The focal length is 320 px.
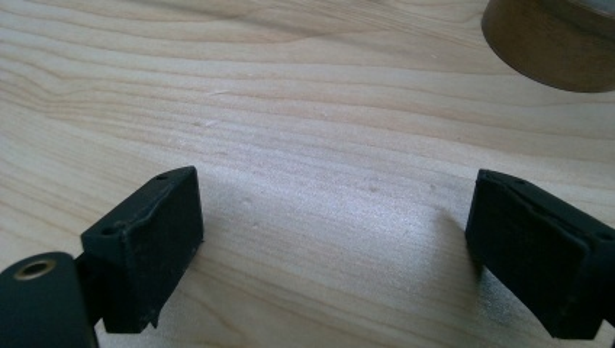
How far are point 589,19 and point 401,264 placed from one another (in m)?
0.103

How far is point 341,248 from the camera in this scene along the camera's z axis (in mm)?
98

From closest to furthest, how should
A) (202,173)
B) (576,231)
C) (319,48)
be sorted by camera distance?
(576,231) → (202,173) → (319,48)

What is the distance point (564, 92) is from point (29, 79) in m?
0.218

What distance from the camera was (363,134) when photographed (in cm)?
11.7

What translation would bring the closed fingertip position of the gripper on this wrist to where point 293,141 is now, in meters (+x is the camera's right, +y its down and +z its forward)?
(-0.014, -0.018, 0.003)

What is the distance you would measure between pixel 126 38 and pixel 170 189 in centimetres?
10.4

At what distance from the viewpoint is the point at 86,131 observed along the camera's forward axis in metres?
0.117

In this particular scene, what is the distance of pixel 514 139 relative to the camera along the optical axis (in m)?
0.116

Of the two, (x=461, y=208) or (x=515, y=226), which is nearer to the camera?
(x=515, y=226)

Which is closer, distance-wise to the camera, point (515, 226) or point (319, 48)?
point (515, 226)

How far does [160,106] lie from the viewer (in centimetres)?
12.2

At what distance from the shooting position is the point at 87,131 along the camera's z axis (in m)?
0.117

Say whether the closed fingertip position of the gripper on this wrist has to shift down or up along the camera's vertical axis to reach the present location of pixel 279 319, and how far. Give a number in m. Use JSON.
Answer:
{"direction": "down", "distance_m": 0.035}

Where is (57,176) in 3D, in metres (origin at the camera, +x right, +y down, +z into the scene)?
(-0.087, 0.001, 0.109)

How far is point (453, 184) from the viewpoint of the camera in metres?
0.108

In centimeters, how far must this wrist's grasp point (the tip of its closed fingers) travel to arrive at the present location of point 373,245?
2.4

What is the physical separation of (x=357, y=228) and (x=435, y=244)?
0.081 ft

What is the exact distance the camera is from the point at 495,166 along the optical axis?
111 mm

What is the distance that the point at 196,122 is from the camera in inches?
4.68

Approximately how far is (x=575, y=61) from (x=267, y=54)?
0.118 metres

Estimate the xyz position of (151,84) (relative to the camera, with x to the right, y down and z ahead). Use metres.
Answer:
(-0.063, -0.036, 0.127)

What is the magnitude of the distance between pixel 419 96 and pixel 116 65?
0.413ft

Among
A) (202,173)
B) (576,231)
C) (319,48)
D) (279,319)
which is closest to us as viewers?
(576,231)

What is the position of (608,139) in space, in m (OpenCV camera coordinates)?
(0.111, -0.012, 0.116)

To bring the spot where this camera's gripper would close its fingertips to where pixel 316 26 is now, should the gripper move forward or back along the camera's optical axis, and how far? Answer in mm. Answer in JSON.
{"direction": "forward", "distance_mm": 30}
